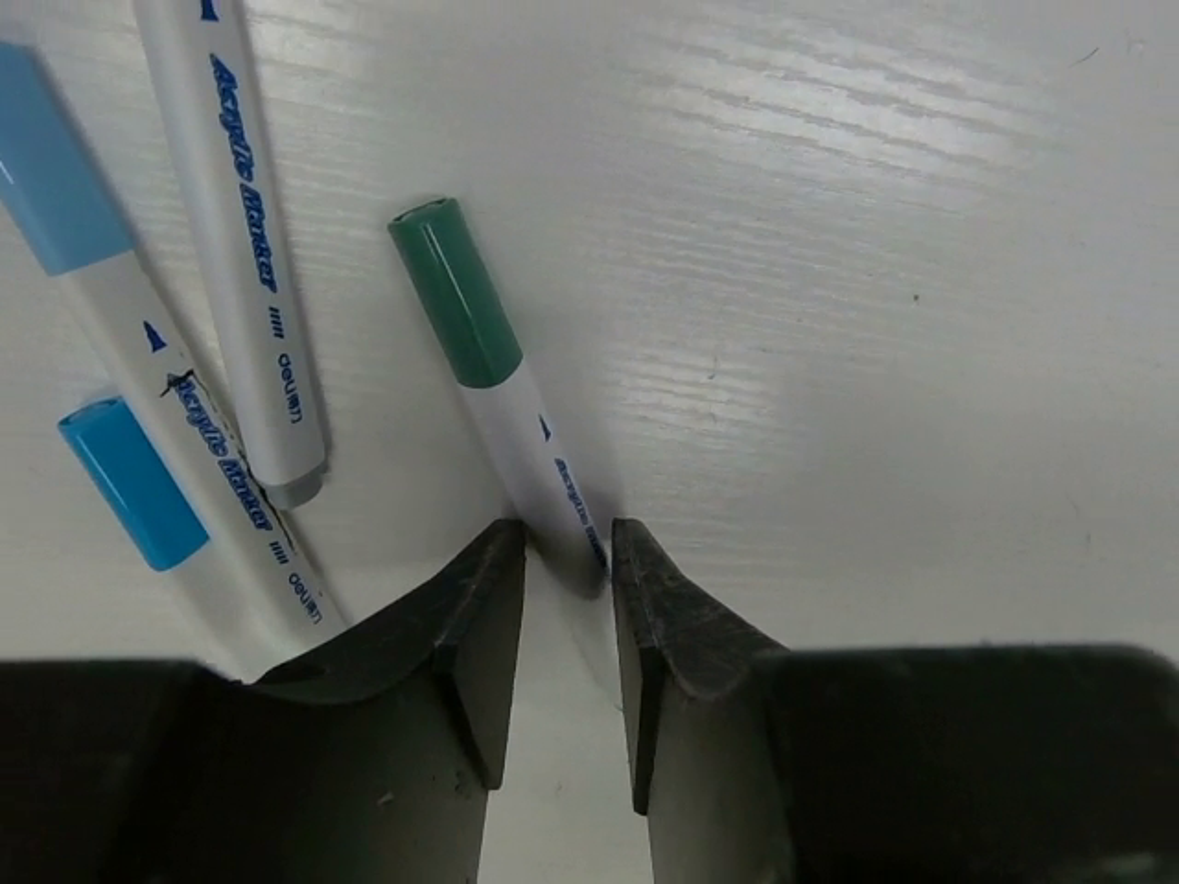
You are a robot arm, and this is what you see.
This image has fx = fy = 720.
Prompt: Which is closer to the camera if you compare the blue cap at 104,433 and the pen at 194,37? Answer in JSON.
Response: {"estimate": "pen"}

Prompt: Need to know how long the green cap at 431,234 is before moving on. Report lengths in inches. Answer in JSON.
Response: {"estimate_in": 1.2}

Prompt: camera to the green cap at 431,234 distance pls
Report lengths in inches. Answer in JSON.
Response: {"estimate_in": 4.4}

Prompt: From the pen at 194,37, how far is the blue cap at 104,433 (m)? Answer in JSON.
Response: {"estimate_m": 0.064}

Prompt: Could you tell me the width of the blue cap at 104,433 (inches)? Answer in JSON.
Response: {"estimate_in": 0.4}

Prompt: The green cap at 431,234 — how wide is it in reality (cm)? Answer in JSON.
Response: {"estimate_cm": 1.2}

